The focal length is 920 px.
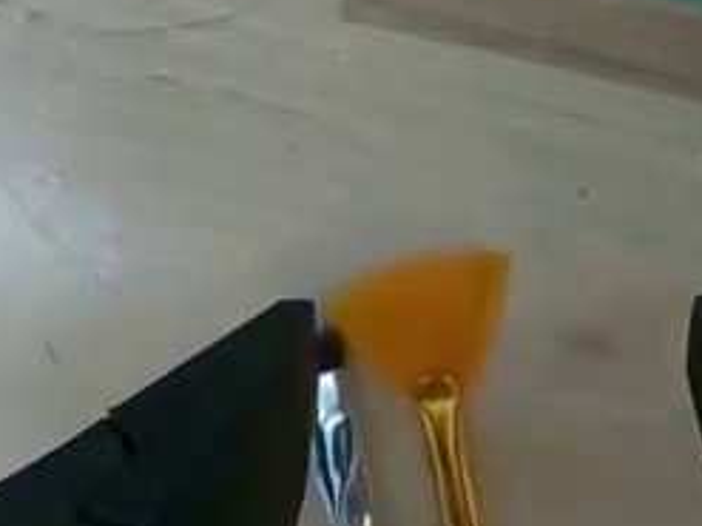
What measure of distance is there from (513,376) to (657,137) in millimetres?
38

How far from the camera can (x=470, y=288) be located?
0.126 metres

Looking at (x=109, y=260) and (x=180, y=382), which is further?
(x=109, y=260)

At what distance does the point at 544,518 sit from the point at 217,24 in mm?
85

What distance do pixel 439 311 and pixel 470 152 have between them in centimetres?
2.3

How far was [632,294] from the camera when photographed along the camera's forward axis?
0.121 m

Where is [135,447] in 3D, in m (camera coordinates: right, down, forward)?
(-0.016, 0.013, 0.071)

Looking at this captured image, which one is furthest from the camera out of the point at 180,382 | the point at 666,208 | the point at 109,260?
the point at 109,260

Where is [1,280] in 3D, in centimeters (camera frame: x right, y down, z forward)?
(-5.3, 0.2, 14.8)

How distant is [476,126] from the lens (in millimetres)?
128

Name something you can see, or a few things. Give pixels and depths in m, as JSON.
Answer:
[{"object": "silver ferrule", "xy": [351, 507], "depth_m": 0.130}]

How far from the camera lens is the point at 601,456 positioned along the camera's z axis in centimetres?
12.1

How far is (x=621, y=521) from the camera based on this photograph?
0.120 meters

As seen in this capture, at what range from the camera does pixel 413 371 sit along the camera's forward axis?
0.421ft

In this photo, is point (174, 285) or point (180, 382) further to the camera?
point (174, 285)

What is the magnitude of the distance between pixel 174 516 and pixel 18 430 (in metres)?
0.090

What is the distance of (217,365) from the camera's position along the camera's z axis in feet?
0.285

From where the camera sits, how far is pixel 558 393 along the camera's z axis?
0.404ft
